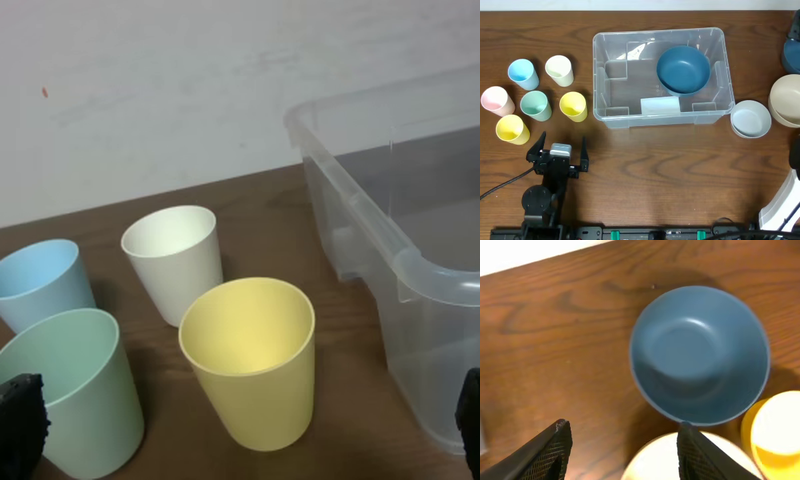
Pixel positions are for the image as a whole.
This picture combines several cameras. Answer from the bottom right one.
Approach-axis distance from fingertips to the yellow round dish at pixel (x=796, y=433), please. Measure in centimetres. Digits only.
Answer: 16.5
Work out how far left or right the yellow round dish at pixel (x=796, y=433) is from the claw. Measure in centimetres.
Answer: right: 25.0
